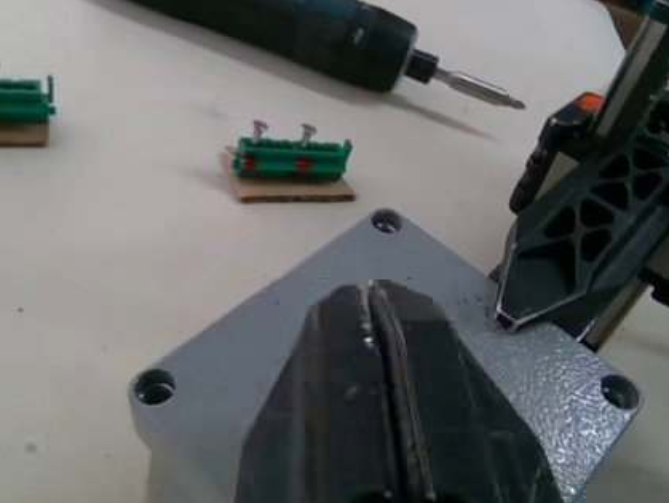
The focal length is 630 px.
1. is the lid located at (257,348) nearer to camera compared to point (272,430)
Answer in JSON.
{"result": false}
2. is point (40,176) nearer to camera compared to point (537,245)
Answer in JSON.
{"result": false}
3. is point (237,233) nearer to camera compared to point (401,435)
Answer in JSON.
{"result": false}
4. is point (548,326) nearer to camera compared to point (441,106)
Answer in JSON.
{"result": true}
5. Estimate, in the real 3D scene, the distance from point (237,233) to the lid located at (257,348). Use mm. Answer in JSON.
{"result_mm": 104}
